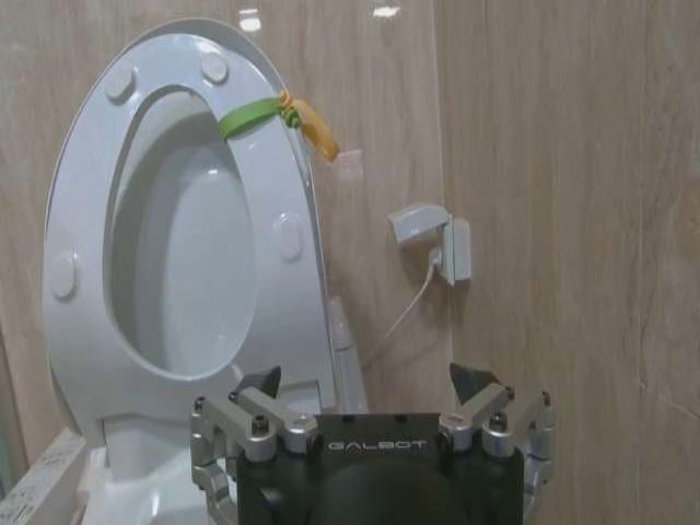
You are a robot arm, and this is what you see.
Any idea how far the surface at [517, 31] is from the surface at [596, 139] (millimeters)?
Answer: Looks like 222 mm.
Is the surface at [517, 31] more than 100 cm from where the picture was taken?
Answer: no
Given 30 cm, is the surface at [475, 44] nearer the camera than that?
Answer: no
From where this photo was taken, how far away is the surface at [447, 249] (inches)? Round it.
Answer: 29 in.
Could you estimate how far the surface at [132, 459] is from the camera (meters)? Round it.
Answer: 0.51 m, roughly.
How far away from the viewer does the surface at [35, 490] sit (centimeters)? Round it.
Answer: 49 cm.
